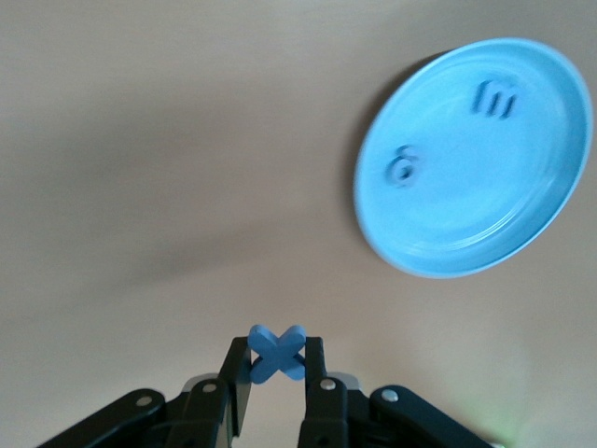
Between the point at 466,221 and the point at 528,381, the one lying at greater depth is the point at 528,381.
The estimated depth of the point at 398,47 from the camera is 26.1 centimetres.
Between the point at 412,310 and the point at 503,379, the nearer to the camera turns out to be the point at 412,310.
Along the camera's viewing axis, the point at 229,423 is 11.7 centimetres out.
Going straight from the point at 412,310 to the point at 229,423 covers 29.2 centimetres.
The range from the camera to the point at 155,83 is 24.8 centimetres.
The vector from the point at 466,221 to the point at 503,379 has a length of 24.8 centimetres.
